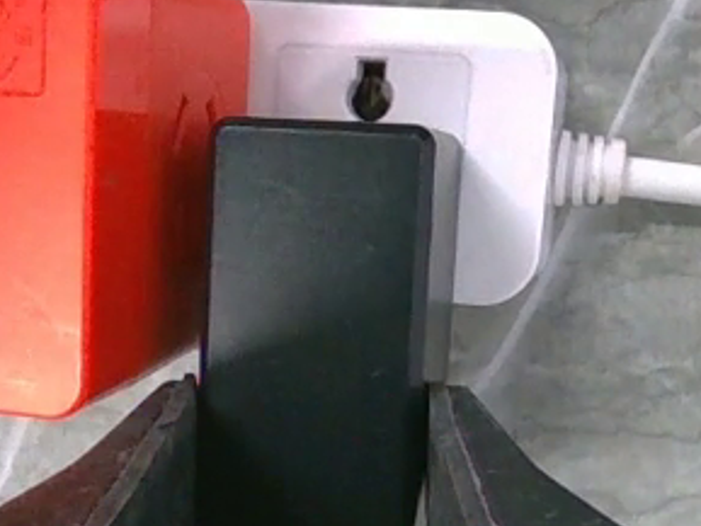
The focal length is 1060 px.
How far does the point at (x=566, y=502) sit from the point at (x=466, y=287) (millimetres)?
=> 80 millimetres.
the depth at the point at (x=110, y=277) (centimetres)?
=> 13.1 centimetres.
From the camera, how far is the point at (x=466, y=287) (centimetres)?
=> 17.4 centimetres.
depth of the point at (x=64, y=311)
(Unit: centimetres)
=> 12.6 centimetres.
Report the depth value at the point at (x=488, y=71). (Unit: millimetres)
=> 173 millimetres.
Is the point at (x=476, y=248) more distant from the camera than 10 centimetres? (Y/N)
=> Y.
